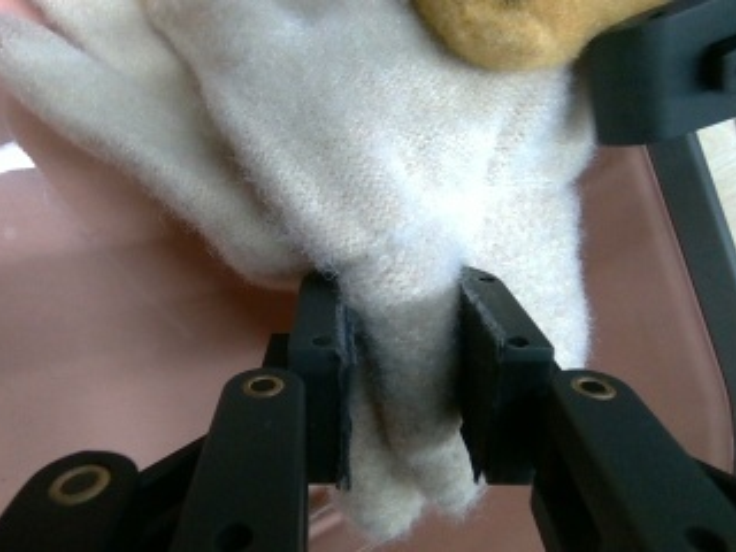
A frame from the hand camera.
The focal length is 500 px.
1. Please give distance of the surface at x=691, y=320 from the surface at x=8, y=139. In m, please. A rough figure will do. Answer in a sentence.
The direct distance between the surface at x=691, y=320 and the surface at x=8, y=139 works out to 0.20 metres.
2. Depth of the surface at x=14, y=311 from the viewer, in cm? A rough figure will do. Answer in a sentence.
The z-distance from the camera to the surface at x=14, y=311 is 13 centimetres.
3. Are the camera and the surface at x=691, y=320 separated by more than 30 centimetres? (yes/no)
no
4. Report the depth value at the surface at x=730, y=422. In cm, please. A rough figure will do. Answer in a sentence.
From the viewpoint of this photo, the surface at x=730, y=422 is 14 centimetres away.
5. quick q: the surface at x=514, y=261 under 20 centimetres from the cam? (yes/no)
yes
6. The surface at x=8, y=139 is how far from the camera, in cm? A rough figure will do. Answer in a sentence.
Measured from the camera, the surface at x=8, y=139 is 13 centimetres away.
